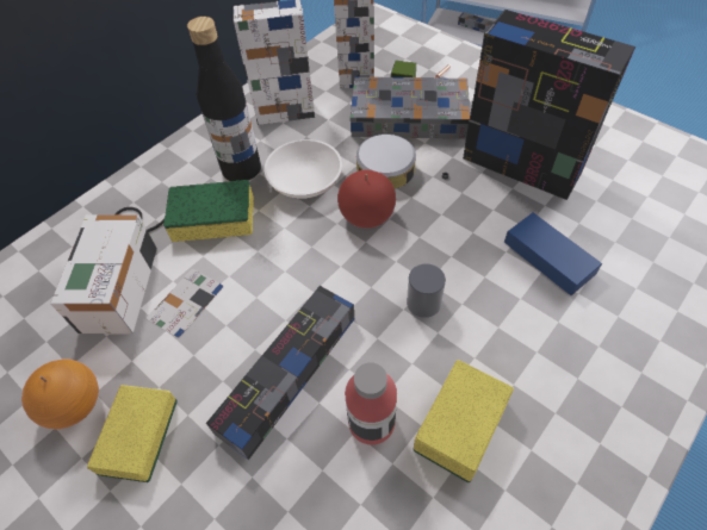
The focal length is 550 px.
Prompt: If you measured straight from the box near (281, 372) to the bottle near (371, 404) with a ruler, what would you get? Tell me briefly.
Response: Straight line: 12.6 cm.

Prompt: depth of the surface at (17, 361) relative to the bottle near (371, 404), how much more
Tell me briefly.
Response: Around 14.4 cm, I think.

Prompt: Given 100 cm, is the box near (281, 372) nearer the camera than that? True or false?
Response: true

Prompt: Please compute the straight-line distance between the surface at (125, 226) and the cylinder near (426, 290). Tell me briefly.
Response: Roughly 36.9 cm.

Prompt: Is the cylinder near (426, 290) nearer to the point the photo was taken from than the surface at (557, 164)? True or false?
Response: true

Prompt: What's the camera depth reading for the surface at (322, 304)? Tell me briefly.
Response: About 63.4 cm from the camera.

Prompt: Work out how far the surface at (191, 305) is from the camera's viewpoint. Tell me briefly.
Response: I'd say 68.2 cm.

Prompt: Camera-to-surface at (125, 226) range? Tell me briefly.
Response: Close to 66.7 cm.

